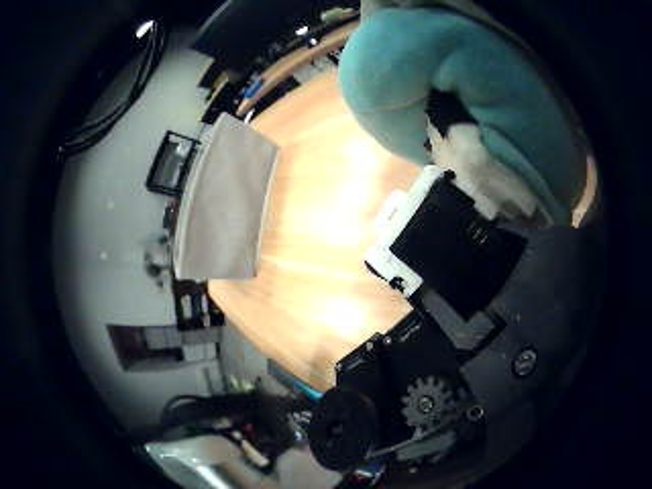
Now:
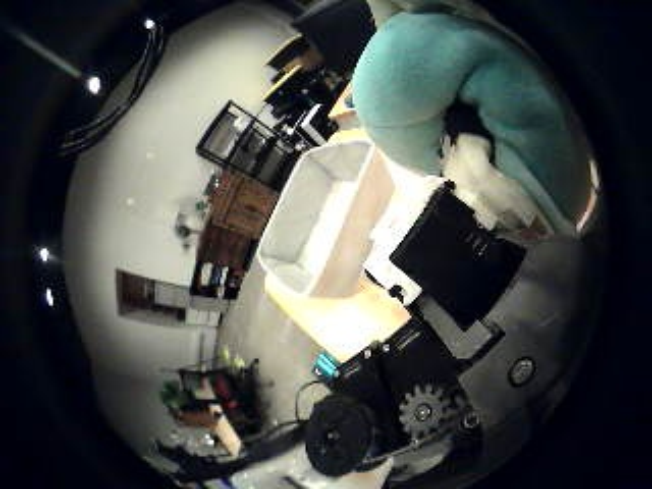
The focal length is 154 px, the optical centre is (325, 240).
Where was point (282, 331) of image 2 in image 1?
hidden
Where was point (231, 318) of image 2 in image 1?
[226, 345]
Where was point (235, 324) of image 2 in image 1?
[231, 351]
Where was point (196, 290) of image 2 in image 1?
[183, 325]
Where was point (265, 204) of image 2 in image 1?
hidden
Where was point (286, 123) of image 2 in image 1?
hidden
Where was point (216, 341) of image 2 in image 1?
[221, 373]
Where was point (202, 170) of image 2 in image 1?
[156, 204]
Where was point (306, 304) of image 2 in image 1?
[232, 298]
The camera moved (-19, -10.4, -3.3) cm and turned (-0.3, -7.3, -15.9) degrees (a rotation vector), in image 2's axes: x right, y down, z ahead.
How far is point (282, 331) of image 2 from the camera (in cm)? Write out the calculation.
Same point in image 1: hidden, so can't triangulate
Depth ≈ 151.3 cm
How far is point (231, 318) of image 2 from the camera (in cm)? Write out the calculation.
Same point in image 1: (226, 345)
Lens distortion: too large to triangulate
Depth ≈ 234.2 cm
